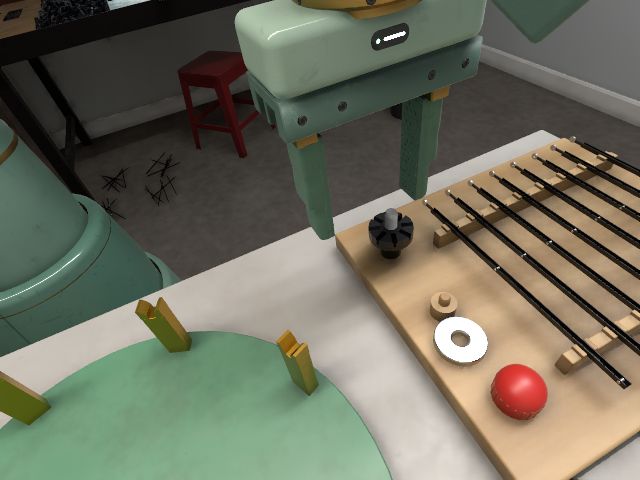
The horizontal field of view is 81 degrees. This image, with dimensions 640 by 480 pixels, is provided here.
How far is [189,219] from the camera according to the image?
5.501ft

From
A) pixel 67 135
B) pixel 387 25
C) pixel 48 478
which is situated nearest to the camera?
pixel 387 25

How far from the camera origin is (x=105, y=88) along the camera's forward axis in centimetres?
221.7

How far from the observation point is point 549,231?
0.317 meters

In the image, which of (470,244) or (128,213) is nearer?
(470,244)

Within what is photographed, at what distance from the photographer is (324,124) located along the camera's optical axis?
176 millimetres

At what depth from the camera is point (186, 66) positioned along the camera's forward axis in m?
1.833

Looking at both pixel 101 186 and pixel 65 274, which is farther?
pixel 101 186

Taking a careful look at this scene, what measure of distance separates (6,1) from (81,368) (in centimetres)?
235.4

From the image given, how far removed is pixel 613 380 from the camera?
22.9 centimetres

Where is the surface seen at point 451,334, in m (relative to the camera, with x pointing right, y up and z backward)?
(0.090, -0.065, -0.256)

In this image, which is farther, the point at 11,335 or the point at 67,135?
the point at 67,135

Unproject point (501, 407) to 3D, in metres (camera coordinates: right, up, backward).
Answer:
(0.107, -0.099, -0.222)

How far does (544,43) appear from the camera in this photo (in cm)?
201.8

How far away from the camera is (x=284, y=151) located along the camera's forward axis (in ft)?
6.471

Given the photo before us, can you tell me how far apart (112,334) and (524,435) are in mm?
314

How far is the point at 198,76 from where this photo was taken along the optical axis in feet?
5.777

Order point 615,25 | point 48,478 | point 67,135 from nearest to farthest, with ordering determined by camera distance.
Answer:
point 48,478 → point 615,25 → point 67,135

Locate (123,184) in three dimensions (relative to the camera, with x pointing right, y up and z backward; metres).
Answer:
(-1.018, 0.287, -1.939)

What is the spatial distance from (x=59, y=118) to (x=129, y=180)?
722mm

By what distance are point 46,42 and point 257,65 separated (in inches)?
63.61

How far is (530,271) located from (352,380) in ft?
0.529

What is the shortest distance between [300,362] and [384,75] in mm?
161
